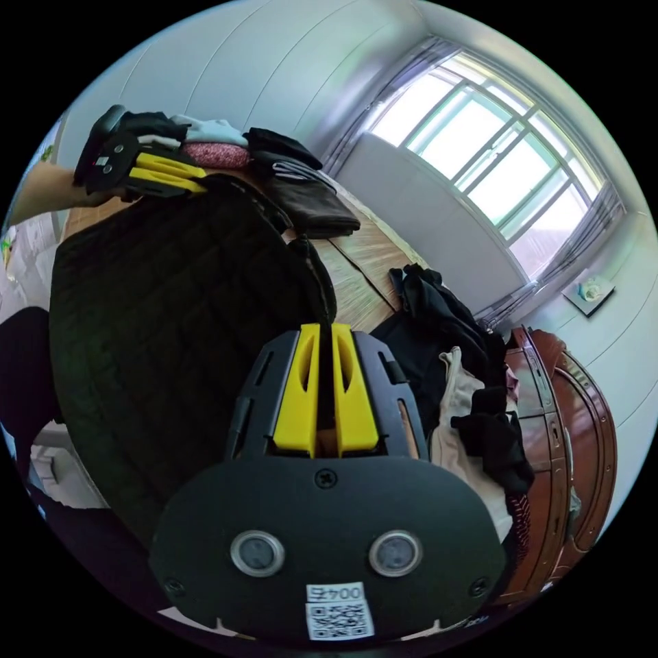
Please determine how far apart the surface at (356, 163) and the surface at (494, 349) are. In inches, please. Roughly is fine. 101 in
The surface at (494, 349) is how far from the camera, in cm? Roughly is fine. 75 cm
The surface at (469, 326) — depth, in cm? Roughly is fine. 73 cm
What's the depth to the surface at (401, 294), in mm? 773 mm
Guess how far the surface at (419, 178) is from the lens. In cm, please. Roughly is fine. 162 cm
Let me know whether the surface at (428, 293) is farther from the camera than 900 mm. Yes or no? no
